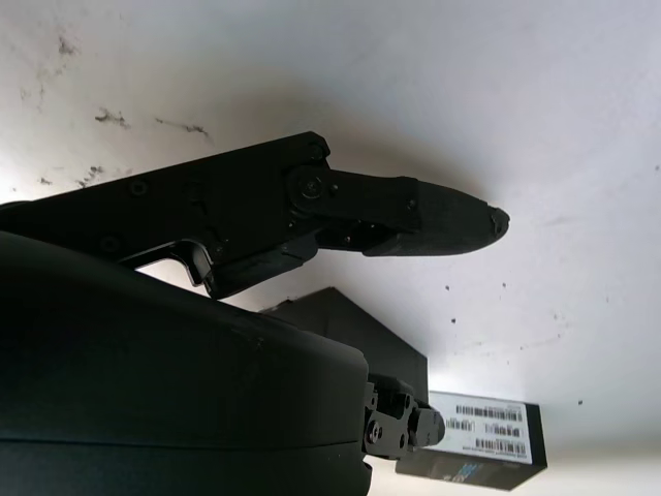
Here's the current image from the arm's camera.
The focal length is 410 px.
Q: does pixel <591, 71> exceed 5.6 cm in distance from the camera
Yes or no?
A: yes
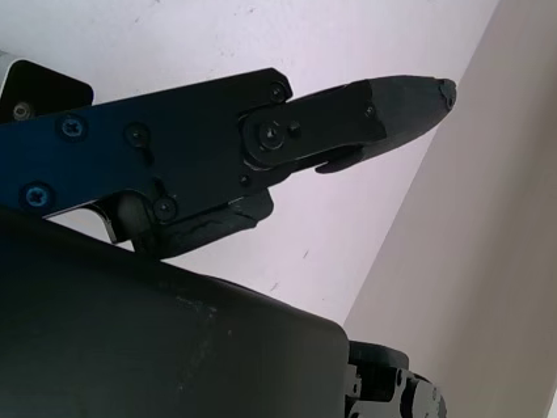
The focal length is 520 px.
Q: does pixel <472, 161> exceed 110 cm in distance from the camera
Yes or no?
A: no
